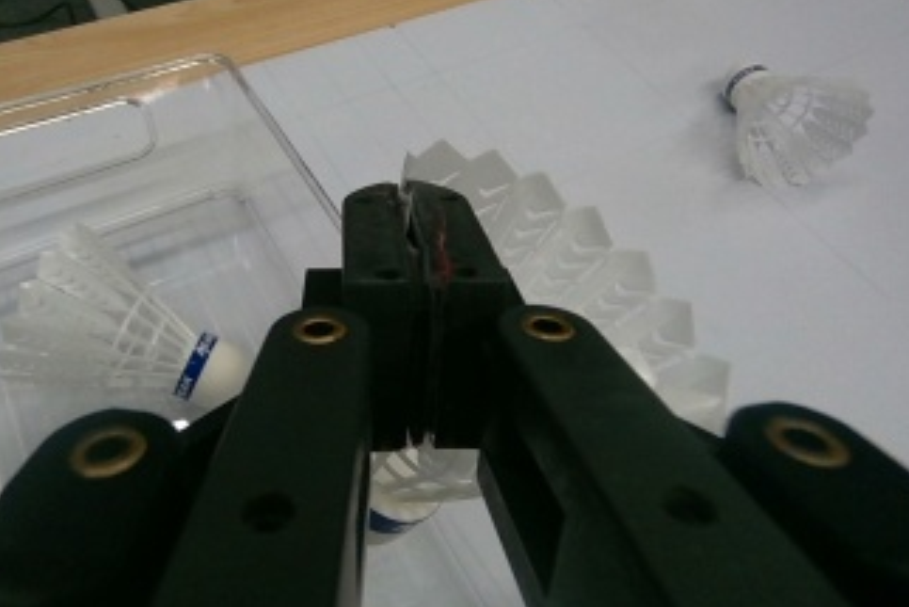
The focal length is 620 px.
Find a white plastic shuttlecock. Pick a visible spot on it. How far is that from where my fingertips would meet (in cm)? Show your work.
Where the fingertips would meet: at (395, 247), depth ≈ 10.8 cm
White plastic shuttlecock: at (800, 111), depth ≈ 33.8 cm
Ahead = object depth - fingertip depth = 33.8 - 10.8 = 23.0 cm
Right of the fingertips ≈ 23.5 cm
Down from the fingertips ≈ -8.6 cm
Distance = sqrt(ahead^2 + right^2 + down^2) = sqrt(23.0^2 + 23.5^2 + (-8.6)^2) = 34.0 cm
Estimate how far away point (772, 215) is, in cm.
32.9
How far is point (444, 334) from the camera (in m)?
0.09
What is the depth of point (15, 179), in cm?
29.2
